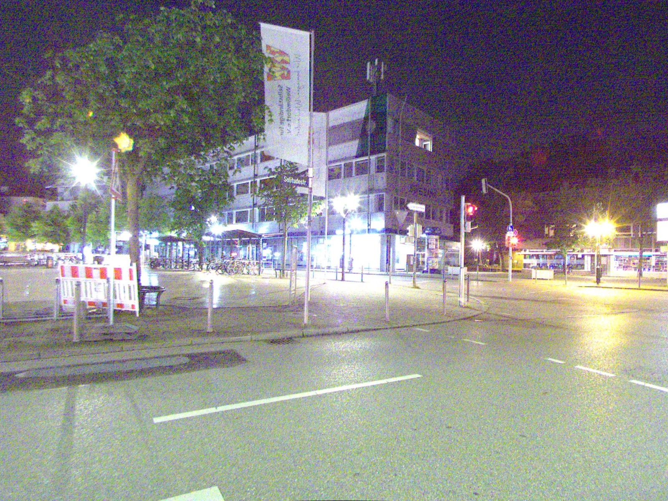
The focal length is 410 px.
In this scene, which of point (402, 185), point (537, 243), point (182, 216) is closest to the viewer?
point (182, 216)

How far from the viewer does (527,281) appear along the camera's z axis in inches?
968

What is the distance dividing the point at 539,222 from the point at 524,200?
6.93 meters

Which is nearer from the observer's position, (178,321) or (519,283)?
(178,321)

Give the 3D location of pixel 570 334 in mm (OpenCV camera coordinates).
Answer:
(4614, 1574, 7898)

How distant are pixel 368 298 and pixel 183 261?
24.0 metres

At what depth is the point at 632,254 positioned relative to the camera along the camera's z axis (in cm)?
4608

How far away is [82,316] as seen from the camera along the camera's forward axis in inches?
327

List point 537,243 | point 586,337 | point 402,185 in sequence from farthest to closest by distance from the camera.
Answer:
point 537,243
point 402,185
point 586,337

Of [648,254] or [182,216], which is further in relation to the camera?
[648,254]

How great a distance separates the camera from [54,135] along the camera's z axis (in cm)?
802

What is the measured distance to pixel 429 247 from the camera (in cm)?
3751

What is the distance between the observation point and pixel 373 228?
3823 cm

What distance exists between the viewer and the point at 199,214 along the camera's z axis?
30.4 meters

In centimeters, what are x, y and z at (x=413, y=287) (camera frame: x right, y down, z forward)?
(357, 157, 1818)

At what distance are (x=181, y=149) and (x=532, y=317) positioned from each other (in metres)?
9.28

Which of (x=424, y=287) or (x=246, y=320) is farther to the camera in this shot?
(x=424, y=287)

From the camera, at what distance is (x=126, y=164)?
9545mm

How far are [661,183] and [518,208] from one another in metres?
12.8

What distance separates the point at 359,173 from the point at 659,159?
2776cm

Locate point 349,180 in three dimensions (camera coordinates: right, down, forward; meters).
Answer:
(1.57, -6.63, 40.86)

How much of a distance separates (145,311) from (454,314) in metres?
7.30

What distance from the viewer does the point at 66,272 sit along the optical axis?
9.27 metres
